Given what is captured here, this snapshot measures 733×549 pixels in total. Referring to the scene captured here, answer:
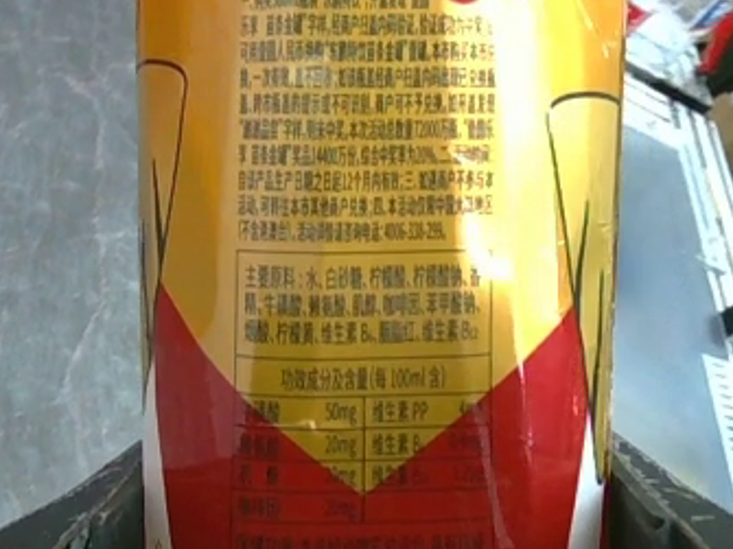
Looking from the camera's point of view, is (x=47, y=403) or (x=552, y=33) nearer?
(x=552, y=33)

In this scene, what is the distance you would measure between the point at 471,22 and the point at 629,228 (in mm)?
772

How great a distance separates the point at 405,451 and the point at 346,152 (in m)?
0.034

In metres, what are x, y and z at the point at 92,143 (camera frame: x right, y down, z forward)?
(-0.175, -0.083, 0.561)

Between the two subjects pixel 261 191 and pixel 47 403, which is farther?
pixel 47 403

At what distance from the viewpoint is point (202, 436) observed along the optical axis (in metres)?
0.099

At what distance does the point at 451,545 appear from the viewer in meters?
0.096

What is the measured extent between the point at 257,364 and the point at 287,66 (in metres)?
0.033

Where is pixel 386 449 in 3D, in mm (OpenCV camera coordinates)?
(2, 20, 95)

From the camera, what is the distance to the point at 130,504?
0.106 metres

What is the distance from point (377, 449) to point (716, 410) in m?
0.729

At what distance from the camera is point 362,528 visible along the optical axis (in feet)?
0.311

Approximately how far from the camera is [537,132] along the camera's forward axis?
98mm

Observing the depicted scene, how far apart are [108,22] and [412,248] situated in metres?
0.588

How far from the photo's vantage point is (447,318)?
0.096 metres

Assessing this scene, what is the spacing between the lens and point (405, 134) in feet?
0.311

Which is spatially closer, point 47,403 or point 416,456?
point 416,456

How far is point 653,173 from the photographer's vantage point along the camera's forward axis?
2.983 feet

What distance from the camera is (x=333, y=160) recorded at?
0.095m

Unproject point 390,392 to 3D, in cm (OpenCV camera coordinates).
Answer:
(0.3, 1.3, 9.5)
